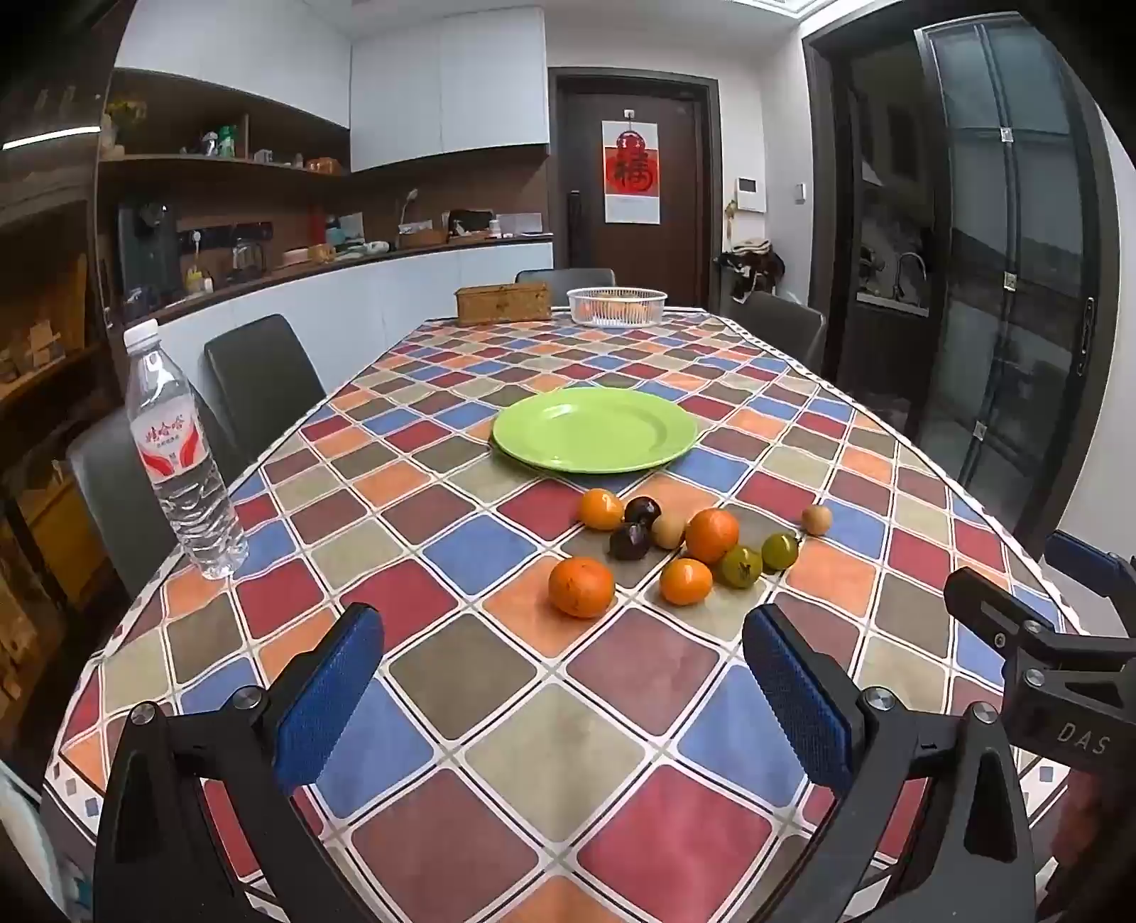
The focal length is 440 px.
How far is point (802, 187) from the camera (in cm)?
155.9
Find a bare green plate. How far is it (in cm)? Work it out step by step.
Pixel: (595, 430)
Endpoints: (490, 430), (700, 430)
Size in pixels = 700 - 490 = 210 px
Real size ~ 22.4 cm
Distance = focal length * real size / size in pixels = 440 * 22.4 / 210 = 46.9 cm
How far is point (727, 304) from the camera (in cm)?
225.0
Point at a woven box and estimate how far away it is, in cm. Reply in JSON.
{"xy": [503, 302], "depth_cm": 108.0}
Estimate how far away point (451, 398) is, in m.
0.612
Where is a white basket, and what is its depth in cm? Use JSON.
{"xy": [616, 306], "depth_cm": 98.0}
